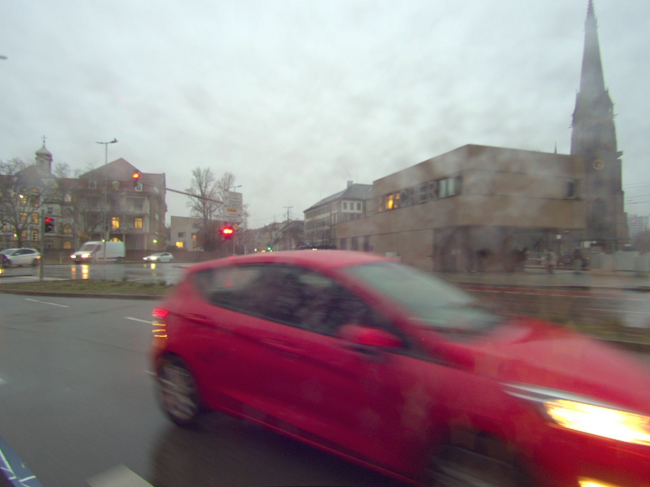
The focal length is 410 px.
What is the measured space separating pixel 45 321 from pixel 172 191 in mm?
20385

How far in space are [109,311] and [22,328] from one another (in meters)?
2.01

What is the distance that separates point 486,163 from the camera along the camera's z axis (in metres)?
24.3

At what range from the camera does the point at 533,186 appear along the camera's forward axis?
83.3ft

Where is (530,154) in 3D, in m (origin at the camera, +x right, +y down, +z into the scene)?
(12.75, -5.40, 25.42)

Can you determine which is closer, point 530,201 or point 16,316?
point 16,316

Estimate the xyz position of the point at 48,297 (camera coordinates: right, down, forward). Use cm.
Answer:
(-863, 163, 1245)

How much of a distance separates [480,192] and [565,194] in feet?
21.5

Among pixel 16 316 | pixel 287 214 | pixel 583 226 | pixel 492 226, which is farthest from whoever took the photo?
pixel 287 214

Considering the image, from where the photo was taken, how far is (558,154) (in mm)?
26085

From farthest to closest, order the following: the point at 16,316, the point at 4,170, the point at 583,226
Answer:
the point at 4,170, the point at 583,226, the point at 16,316

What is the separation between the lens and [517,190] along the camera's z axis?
25.0m

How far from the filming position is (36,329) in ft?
24.1

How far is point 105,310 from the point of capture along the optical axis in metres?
9.75

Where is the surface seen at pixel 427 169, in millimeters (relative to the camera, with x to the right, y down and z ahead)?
(7019, -4993, 28038)

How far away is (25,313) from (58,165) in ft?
274

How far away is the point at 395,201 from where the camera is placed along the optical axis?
32.2 metres

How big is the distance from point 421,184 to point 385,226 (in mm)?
6051

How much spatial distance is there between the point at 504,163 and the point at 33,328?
80.6ft

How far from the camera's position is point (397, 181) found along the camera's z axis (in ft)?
104

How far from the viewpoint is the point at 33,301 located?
11.5 metres

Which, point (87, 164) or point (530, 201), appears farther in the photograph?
point (87, 164)
